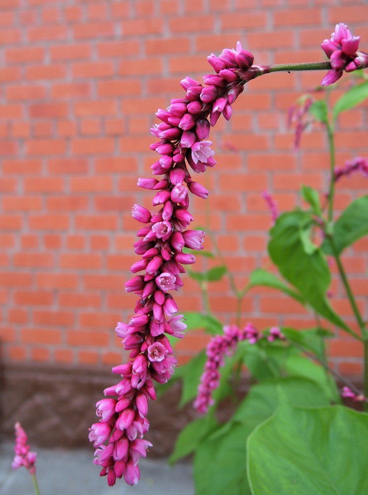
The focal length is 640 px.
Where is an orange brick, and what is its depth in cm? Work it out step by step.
Location: (244, 20)
Endpoints: (221, 21), (266, 19)
Apparent size = sqrt((266 - 221)^2 + (21 - 19)^2) = 45 px
True size ≈ 24.0 cm
Distance = focal length * true size / apparent size = 640 * 24.0 / 45 = 341.3 cm
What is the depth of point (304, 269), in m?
2.04
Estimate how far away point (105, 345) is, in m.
3.71
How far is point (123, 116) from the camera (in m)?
3.60
